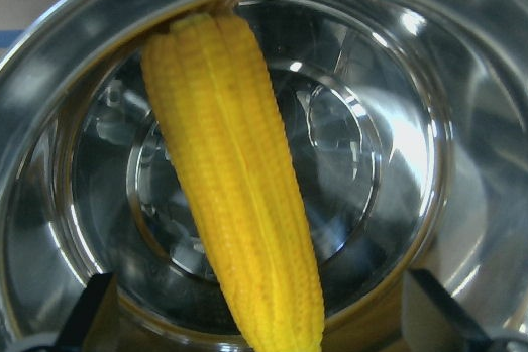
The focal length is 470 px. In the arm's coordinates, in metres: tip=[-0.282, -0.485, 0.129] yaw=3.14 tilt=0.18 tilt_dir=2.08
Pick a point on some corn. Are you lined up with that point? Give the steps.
Corn: at (209, 88)
Where the gripper would land: (241, 229)
Gap right in the picture ~ -0.013 m
Gap up in the picture ~ 0.061 m
Picture right, in the arm's axes = (cos(yaw), sin(yaw)) = (cos(3.14), sin(3.14)) = (-1.000, 0.002)
Picture up, in the arm's axes = (-sin(yaw), cos(yaw)) = (-0.002, -1.000)
Move = gap right * picture right + gap up * picture up = -0.013 * (-1.000, 0.002) + 0.061 * (-0.002, -1.000) = (0.013, -0.061) m
Target = tip + move = (-0.282, -0.485) + (0.013, -0.061) = (-0.269, -0.546) m
Length of the move = sqrt(0.013**2 + (-0.061)**2) = 0.062 m
Lined up (within 0.02 m)? 0.062 >= 0.02, so no
